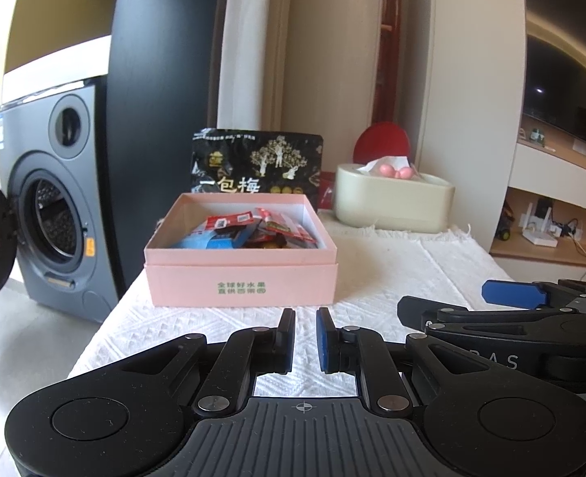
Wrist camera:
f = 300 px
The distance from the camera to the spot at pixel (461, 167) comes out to one hundred three centimetres.
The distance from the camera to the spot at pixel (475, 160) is one hundred centimetres.
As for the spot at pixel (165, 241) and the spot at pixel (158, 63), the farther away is the spot at pixel (158, 63).
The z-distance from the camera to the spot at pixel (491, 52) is eighty-two centimetres.
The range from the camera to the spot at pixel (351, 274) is thirty-nine centimetres.
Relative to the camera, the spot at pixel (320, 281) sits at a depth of thirty-one centimetres.
